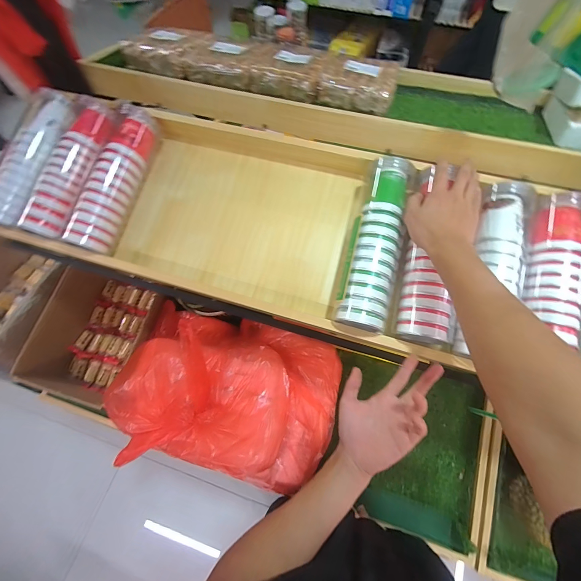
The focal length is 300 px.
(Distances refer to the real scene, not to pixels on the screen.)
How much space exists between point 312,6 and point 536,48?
7.760 feet

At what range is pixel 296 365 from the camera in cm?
71.3

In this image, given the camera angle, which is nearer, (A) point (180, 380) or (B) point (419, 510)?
(A) point (180, 380)

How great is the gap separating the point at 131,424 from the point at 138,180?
51.0 cm

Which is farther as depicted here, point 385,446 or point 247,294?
point 247,294

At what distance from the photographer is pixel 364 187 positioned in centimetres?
53.0

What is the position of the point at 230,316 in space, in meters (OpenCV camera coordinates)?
(-0.159, 0.070, 0.809)

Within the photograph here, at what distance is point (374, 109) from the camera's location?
0.672m

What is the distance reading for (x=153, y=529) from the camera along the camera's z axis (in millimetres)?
1358

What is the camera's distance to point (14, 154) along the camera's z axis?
0.571 meters

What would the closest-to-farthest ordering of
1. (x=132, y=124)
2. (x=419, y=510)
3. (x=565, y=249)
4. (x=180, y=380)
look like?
(x=565, y=249) → (x=132, y=124) → (x=180, y=380) → (x=419, y=510)

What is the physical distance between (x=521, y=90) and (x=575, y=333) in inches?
13.39

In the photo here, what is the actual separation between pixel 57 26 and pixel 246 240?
578mm

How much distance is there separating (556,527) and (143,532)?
66.47 inches

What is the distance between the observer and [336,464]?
1.377 ft

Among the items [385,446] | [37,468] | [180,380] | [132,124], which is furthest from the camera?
[37,468]

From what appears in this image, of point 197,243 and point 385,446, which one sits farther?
point 197,243

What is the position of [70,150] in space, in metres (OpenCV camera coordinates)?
(-0.416, -0.265, 0.575)

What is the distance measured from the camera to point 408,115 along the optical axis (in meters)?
0.724

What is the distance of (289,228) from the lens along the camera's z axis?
1.903ft

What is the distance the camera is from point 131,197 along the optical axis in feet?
1.936

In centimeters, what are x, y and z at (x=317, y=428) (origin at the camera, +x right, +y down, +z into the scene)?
(6.3, 32.3, 71.2)

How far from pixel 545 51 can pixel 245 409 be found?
70.6cm
